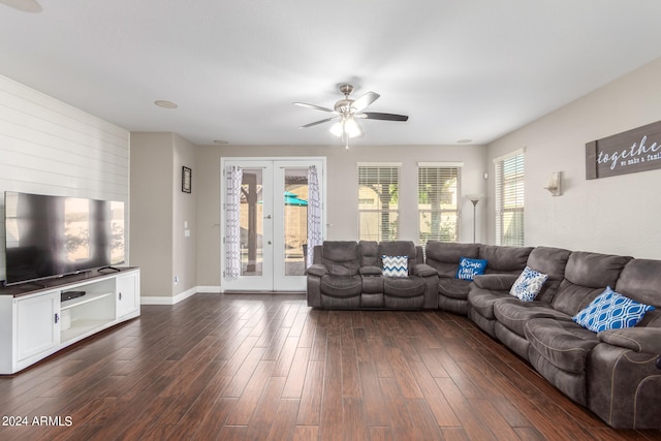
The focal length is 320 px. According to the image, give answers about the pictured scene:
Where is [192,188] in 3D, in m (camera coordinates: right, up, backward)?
(-2.52, 0.58, -5.78)

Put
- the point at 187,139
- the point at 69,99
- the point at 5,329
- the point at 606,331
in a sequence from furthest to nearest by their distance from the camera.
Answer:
the point at 187,139 > the point at 69,99 > the point at 5,329 > the point at 606,331

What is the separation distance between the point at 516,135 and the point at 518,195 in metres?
0.94

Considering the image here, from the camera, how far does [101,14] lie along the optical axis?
2180 millimetres

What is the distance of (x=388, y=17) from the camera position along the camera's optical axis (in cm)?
219

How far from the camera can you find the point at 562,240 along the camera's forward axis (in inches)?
156

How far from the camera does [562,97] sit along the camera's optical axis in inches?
143

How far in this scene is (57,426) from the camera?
2.04 metres

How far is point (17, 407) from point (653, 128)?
18.2 ft

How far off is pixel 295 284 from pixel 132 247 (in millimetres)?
2763

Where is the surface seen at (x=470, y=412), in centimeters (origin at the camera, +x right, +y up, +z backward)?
(96, -132, -218)

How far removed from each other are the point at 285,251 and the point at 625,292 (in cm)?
465

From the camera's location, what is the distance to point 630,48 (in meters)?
2.58

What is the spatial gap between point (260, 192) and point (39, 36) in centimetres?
372

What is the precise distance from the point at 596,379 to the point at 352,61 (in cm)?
299

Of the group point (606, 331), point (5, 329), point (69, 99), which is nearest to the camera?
point (606, 331)

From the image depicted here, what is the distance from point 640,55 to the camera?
8.86 ft

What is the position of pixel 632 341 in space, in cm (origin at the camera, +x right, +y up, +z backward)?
(192, -77, -201)

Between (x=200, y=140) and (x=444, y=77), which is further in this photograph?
(x=200, y=140)

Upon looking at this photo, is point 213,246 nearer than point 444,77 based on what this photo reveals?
No

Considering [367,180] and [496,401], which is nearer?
[496,401]

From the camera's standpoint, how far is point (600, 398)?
2068 millimetres

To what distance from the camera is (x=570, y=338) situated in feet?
7.62
